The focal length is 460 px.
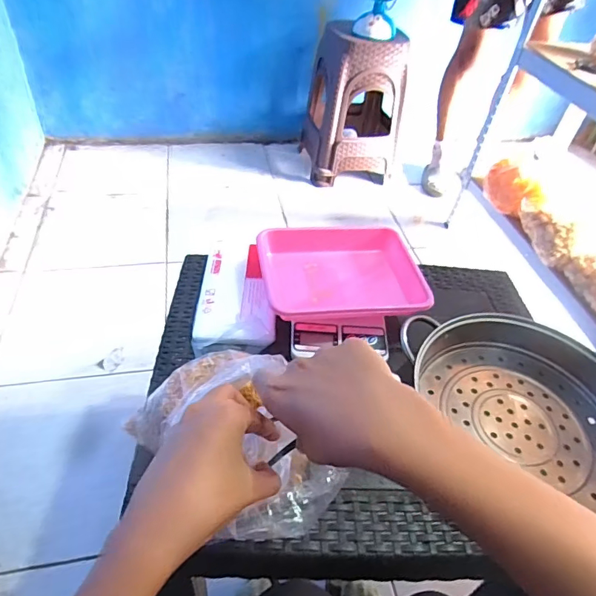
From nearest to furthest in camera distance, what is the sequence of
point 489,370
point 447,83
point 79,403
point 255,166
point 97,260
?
point 489,370 < point 79,403 < point 97,260 < point 447,83 < point 255,166

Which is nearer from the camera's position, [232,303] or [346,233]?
[232,303]

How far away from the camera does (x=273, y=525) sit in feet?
1.208

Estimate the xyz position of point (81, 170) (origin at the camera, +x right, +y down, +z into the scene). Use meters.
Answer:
(-0.827, -0.487, 1.739)

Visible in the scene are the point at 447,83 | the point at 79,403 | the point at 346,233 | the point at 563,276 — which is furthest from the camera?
the point at 447,83

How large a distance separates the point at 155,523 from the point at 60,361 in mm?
1008

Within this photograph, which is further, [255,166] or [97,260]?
[255,166]

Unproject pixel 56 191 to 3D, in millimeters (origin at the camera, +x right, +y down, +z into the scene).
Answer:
(-864, -382, 1626)

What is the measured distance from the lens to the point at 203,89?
1.897 m

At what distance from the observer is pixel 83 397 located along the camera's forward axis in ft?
3.391

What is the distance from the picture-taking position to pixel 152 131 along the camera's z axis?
1936 mm

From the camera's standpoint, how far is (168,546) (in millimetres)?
229

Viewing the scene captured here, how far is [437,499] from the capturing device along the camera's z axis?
0.224 meters

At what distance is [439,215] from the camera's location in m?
1.700

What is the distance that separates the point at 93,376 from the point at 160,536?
94.7 centimetres

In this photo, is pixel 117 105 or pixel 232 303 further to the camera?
pixel 117 105

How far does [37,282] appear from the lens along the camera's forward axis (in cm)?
126.9

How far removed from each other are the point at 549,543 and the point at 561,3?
1714 millimetres

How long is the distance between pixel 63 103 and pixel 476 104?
156.4 centimetres

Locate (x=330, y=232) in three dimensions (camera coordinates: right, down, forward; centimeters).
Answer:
(5.2, -10.5, 72.5)

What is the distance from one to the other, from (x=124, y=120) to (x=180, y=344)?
1.596 m

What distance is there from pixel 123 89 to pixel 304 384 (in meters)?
1.905

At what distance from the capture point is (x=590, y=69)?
1104mm
